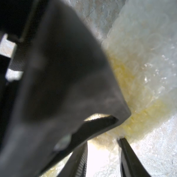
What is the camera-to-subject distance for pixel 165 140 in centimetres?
14.3

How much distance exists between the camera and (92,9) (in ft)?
0.456

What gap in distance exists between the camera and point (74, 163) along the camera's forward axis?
6.9 centimetres

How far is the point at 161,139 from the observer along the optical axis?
0.145m

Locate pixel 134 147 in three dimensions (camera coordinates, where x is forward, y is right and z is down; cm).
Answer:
(16.2, 8.0, 9.4)

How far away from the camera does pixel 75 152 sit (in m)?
0.078

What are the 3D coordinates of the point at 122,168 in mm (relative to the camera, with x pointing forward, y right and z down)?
(87, 31, 68)

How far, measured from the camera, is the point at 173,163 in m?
0.147

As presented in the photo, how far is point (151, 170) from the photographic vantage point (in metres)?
0.162

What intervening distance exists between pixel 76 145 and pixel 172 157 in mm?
180

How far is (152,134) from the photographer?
0.148m

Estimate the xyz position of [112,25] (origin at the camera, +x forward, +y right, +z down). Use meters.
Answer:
(0.135, 0.033, -0.082)

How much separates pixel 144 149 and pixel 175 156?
0.155ft

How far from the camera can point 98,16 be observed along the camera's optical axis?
0.138m

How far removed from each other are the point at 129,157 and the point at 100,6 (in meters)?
0.165
